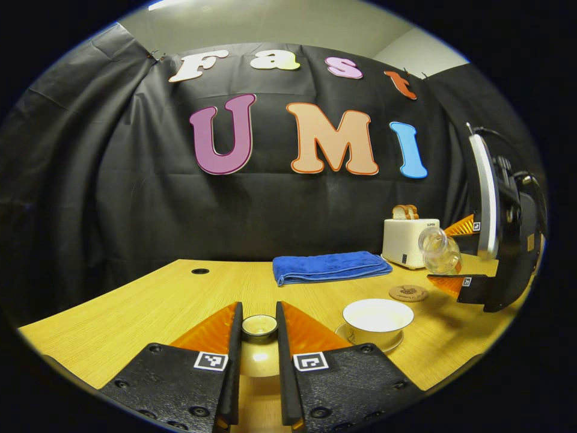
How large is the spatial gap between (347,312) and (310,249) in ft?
1.552

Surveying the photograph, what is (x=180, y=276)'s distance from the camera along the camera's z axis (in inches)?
16.84

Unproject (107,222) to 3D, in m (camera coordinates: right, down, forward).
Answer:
(-0.569, 0.018, 0.411)

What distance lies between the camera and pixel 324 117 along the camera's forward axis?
0.622 metres

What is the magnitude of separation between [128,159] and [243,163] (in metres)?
0.415

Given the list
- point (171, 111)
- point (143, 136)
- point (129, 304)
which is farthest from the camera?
point (171, 111)

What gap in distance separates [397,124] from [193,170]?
0.875 meters

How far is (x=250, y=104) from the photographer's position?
495 mm

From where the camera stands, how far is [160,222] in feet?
1.883

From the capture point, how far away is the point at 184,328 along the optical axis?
7.81 inches

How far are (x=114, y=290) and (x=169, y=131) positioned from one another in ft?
2.124

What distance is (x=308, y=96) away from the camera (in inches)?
24.72

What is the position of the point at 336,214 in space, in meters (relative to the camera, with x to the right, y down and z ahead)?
(0.171, -0.006, 0.662)

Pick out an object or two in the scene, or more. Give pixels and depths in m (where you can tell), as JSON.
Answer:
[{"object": "teacup lid", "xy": [258, 326]}, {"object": "round coaster", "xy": [407, 293], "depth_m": 0.311}]

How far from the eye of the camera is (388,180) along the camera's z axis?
67.0 cm

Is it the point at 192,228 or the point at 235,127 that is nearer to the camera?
the point at 235,127

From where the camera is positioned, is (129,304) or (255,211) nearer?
(129,304)

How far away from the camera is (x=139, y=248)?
0.501m
